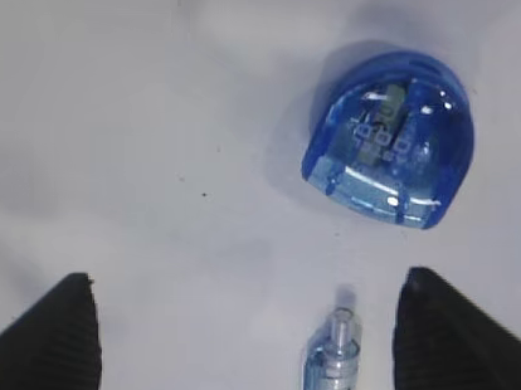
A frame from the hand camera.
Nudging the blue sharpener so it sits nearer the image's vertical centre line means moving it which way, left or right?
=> Left.
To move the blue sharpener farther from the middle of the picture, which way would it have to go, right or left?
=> Right.
